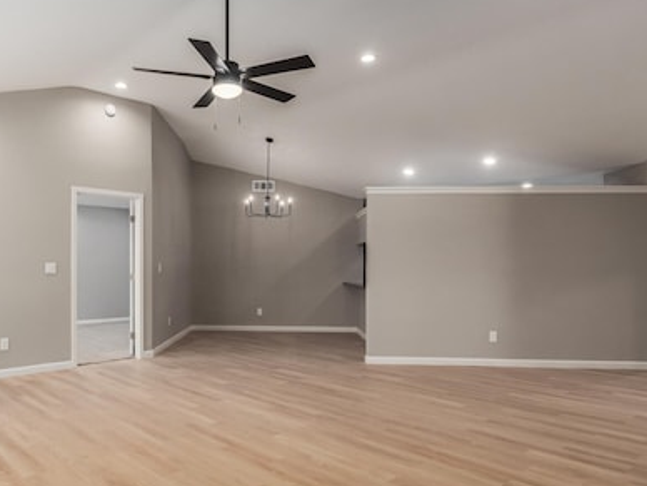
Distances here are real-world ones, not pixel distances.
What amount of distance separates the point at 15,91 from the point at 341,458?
4.89 metres

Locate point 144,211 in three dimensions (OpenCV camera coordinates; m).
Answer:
(-2.31, -0.41, 5.98)

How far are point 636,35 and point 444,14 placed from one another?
57.7 inches

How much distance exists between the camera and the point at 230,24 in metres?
3.86

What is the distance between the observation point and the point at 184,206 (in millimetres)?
8018

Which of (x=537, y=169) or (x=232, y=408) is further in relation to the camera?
(x=537, y=169)

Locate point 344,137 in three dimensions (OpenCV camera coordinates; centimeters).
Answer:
(23, -138, 665)

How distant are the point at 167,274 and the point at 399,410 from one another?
4184 millimetres

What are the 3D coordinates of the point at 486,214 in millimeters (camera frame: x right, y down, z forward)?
(1894, -326, 6259)

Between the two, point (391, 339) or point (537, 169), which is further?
point (537, 169)

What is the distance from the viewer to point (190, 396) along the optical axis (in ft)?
13.8

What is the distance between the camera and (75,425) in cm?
330

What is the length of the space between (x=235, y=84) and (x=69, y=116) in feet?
9.51

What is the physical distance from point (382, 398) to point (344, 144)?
3694 millimetres

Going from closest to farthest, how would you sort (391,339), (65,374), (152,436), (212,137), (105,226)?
(152,436) → (65,374) → (391,339) → (212,137) → (105,226)

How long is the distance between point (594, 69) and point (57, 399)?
5.41m

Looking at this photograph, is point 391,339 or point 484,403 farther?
point 391,339

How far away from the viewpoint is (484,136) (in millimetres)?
6240

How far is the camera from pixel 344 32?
13.3 feet

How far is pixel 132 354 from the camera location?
590 centimetres

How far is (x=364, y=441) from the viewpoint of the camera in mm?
3283

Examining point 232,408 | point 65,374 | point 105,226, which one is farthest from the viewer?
point 105,226

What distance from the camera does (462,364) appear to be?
608 centimetres
